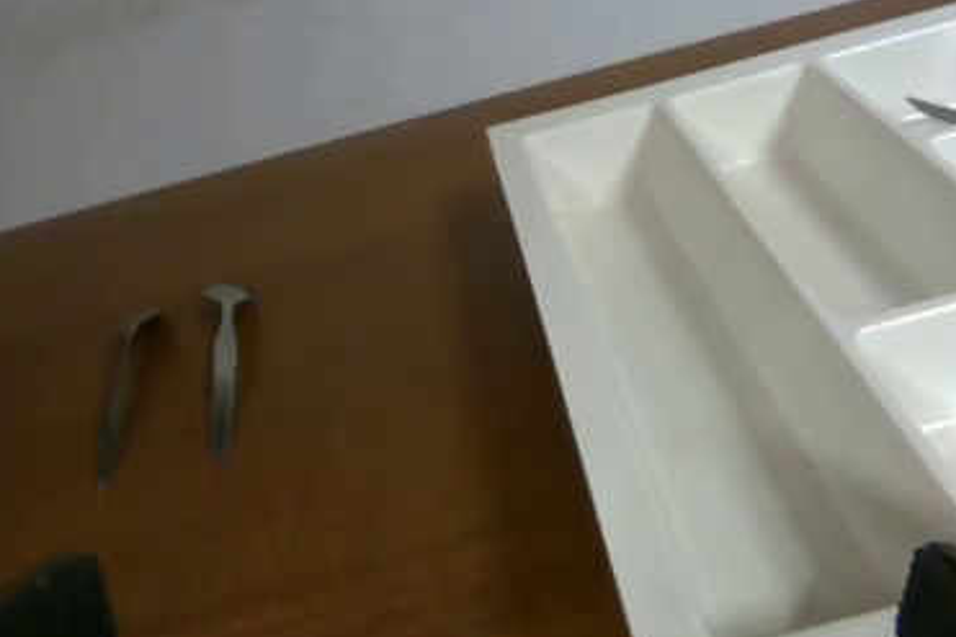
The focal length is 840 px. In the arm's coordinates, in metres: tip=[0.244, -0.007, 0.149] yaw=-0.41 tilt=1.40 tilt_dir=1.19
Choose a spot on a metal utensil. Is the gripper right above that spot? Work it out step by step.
Metal utensil: at (220, 292)
Going straight down, the gripper lands: below the picture
Offset right in the picture ≈ -0.203 m
Offset up in the picture ≈ 0.329 m
Picture right, in the arm's axes = (cos(yaw), sin(yaw)) = (cos(-0.41), sin(-0.41)) = (0.917, -0.399)
Picture up, in the arm's axes = (-sin(yaw), cos(yaw)) = (0.399, 0.917)
Move = offset right · picture right + offset up · picture up = -0.203 · (0.917, -0.399) + 0.329 · (0.399, 0.917) = (-0.055, 0.383) m
Goal = tip + move = (0.244, -0.007) + (-0.055, 0.383) = (0.189, 0.376) m
Length of the move = √((-0.055)² + 0.383²) = 0.387 m
Lined up (within 0.02 m)? 0.387 ≥ 0.02, so no
